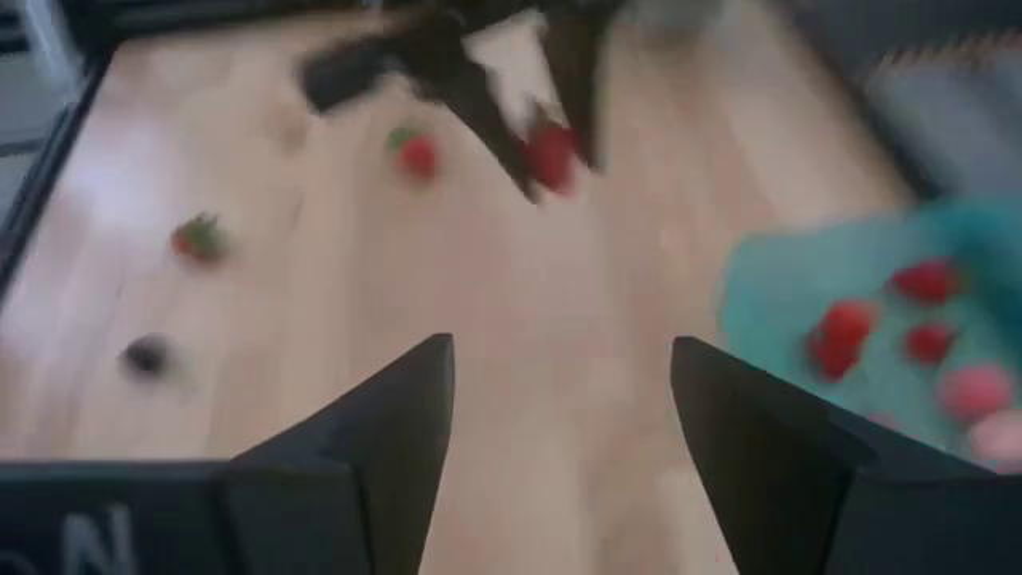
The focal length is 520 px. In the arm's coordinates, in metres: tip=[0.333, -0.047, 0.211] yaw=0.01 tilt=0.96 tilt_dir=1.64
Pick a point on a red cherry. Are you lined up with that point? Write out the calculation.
Red cherry: pixel (931, 336)
Where the gripper would land, going straight down: (559, 537)
Offset right in the picture ~ 0.238 m
Offset up in the picture ~ 0.110 m
Picture right, in the arm's axes = (cos(yaw), sin(yaw)) = (cos(0.01), sin(0.01)) = (1.000, 0.010)
Picture up, in the arm's axes = (-sin(yaw), cos(yaw)) = (-0.010, 1.000)
Move = offset right * picture right + offset up * picture up = 0.238 * (1.000, 0.010) + 0.110 * (-0.010, 1.000) = (0.237, 0.112) m
New position = tip + move = (0.333, -0.047) + (0.237, 0.112) = (0.570, 0.065) m
Length of the move = sqrt(0.237**2 + 0.112**2) = 0.262 m
Lined up (within 0.02 m)? 0.262 >= 0.02, so no
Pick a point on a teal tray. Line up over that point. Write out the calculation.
Teal tray: pixel (800, 270)
Where the gripper would land, going straight down: (559, 537)
Offset right in the picture ~ 0.169 m
Offset up in the picture ~ 0.156 m
Picture right, in the arm's axes = (cos(yaw), sin(yaw)) = (cos(0.01), sin(0.01)) = (1.000, 0.010)
Picture up, in the arm's axes = (-sin(yaw), cos(yaw)) = (-0.010, 1.000)
Move = offset right * picture right + offset up * picture up = 0.169 * (1.000, 0.010) + 0.156 * (-0.010, 1.000) = (0.167, 0.158) m
New position = tip + move = (0.333, -0.047) + (0.167, 0.158) = (0.500, 0.111) m
Length of the move = sqrt(0.167**2 + 0.158**2) = 0.230 m
Lined up to begin with (within 0.02 m)? 0.230 >= 0.02, so no
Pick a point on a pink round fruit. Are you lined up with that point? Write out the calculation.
Pink round fruit: pixel (974, 393)
Where the gripper would land, going straight down: (559, 537)
Offset right in the picture ~ 0.241 m
Offset up in the picture ~ 0.069 m
Picture right, in the arm's axes = (cos(yaw), sin(yaw)) = (cos(0.01), sin(0.01)) = (1.000, 0.010)
Picture up, in the arm's axes = (-sin(yaw), cos(yaw)) = (-0.010, 1.000)
Move = offset right * picture right + offset up * picture up = 0.241 * (1.000, 0.010) + 0.069 * (-0.010, 1.000) = (0.240, 0.071) m
New position = tip + move = (0.333, -0.047) + (0.240, 0.071) = (0.573, 0.024) m
Length of the move = sqrt(0.240**2 + 0.071**2) = 0.250 m
Lined up (within 0.02 m)? 0.250 >= 0.02, so no
